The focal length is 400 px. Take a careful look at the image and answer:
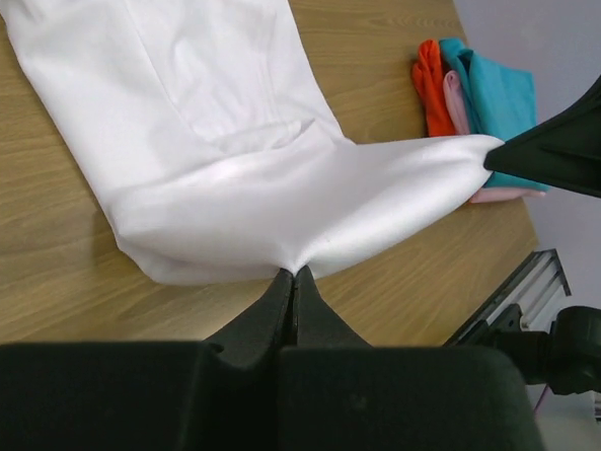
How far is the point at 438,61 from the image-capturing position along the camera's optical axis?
0.51 metres

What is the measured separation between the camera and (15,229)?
22.8cm

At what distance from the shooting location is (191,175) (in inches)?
10.83

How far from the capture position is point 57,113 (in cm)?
24.9

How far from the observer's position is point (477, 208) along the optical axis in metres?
0.58

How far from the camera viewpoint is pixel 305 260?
14.5cm

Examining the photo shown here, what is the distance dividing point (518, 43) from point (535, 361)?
0.51 meters

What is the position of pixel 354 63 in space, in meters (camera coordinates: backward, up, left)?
(-0.462, 0.190, -0.063)

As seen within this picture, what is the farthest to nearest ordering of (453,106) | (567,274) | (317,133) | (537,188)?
1. (567,274)
2. (537,188)
3. (453,106)
4. (317,133)

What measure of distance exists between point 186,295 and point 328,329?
216 millimetres

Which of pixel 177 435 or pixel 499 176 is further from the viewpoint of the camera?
pixel 499 176

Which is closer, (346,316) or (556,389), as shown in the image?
(346,316)

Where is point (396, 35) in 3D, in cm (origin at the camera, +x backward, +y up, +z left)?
(-53.5, 25.9, -13.2)

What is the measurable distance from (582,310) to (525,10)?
49.0cm

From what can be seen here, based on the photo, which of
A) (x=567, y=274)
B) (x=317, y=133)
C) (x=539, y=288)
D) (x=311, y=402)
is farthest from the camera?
(x=567, y=274)

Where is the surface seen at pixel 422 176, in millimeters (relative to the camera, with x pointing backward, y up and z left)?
(-241, 30, -75)

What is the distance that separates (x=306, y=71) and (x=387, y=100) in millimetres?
136

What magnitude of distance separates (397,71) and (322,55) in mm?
138

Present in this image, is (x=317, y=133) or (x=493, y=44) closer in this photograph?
(x=317, y=133)

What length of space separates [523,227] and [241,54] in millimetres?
562

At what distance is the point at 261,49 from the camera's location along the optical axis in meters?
0.36

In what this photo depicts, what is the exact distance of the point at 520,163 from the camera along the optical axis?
0.27 meters

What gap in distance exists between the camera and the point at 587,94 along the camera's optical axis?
0.873 ft
